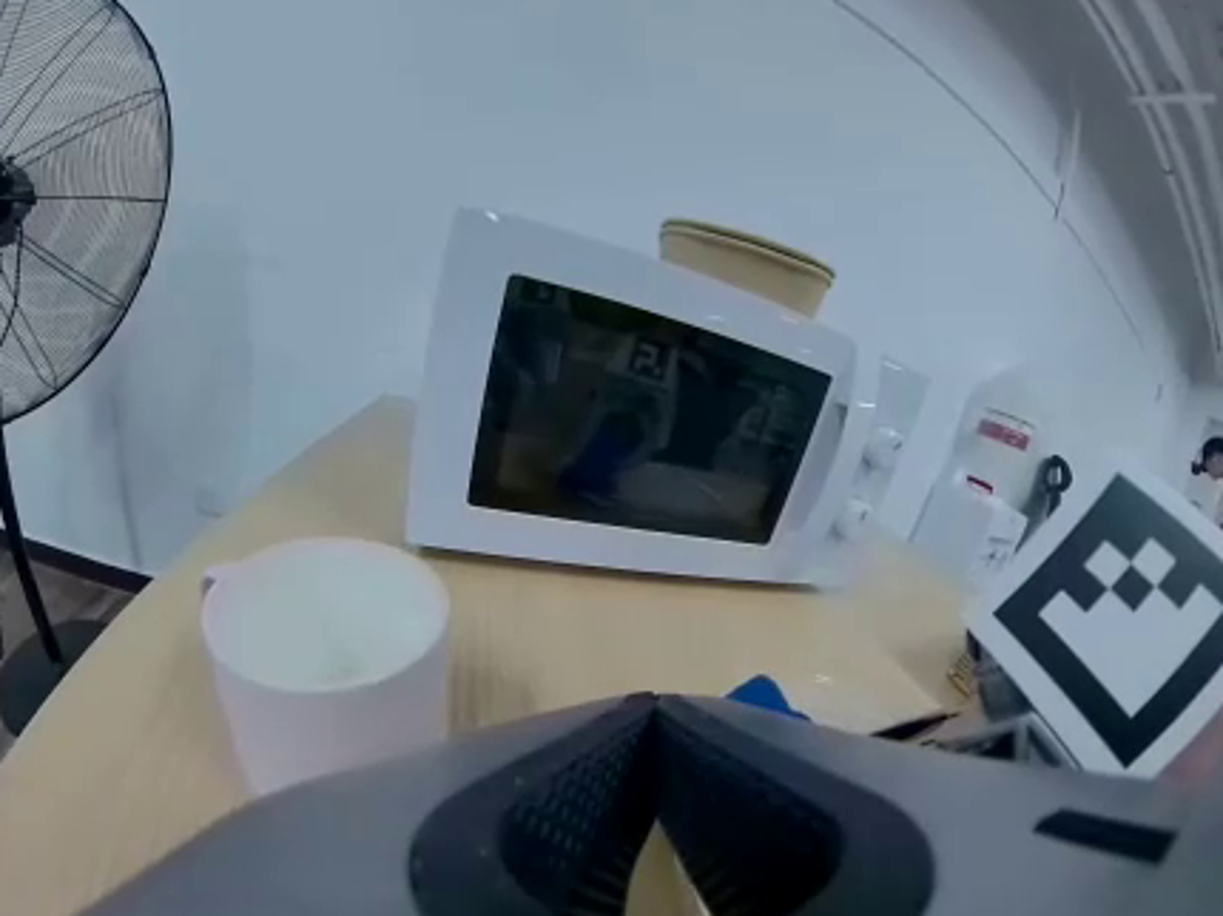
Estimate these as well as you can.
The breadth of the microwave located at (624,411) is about 24.0 centimetres.
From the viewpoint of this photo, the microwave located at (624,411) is 31.6 centimetres away.
